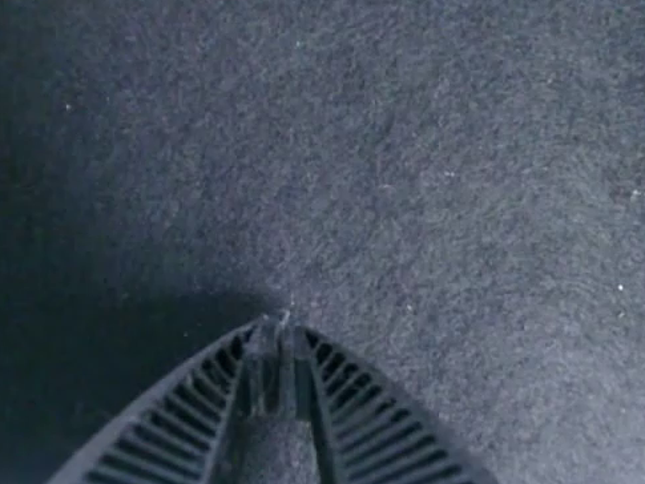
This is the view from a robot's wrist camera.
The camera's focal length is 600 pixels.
1. In this photo, does point 545,49 lie less than 20 cm from the point the shot was taken from? Answer yes or no.
Yes
2. distance camera point 474,125
Measure in cm. Round it.
15 cm
3. Distance of point 608,156 from the lens in cm? Round it.
15 cm
4. camera to point 212,7 distance pls
Measure in cm. Round it.
15 cm
5. What's the 3D distance point 407,93 to point 212,7 in cm? Round it.
5 cm
6. What's the distance from my viewpoint to point 407,93 in cm? Round it.
15 cm
